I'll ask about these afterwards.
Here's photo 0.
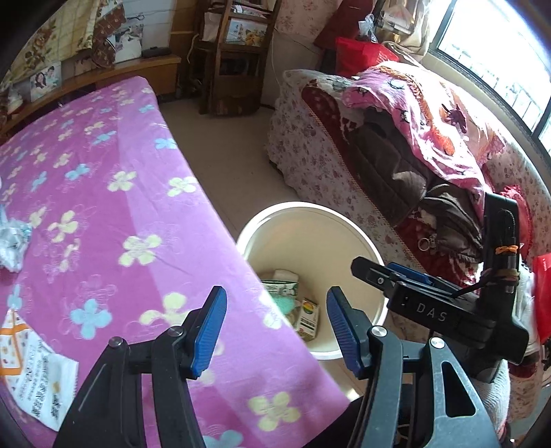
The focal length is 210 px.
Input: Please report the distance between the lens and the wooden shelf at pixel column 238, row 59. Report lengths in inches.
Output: 38.8 inches
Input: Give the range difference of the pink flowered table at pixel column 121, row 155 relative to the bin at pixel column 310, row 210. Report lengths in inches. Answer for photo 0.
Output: -6.0 inches
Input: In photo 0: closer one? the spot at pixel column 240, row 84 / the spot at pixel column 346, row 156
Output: The spot at pixel column 346, row 156
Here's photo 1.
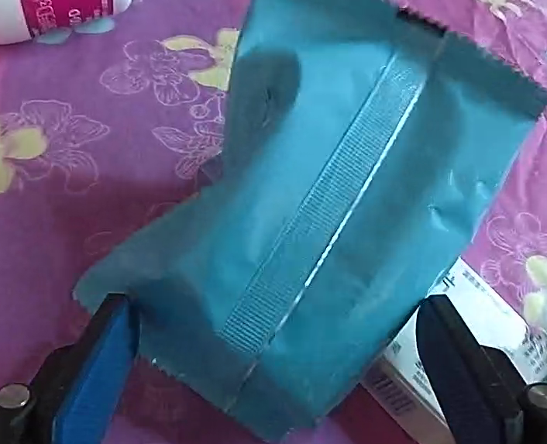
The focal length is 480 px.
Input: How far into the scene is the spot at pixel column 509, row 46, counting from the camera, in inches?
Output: 10.1 inches
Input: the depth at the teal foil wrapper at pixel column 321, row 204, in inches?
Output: 4.3 inches
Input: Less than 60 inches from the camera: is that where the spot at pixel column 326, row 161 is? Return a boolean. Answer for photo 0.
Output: True
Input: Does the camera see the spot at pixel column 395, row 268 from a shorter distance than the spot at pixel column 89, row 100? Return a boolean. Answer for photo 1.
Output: True
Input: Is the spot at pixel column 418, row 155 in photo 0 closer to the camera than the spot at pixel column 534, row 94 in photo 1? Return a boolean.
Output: False
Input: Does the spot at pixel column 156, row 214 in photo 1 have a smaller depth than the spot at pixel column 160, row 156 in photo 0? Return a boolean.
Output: True
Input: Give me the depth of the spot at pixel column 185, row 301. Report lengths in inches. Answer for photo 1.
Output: 4.2 inches
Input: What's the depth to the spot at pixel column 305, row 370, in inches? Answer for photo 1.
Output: 4.2 inches
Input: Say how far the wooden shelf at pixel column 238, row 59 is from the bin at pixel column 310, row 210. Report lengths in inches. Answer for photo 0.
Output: 50.5 inches
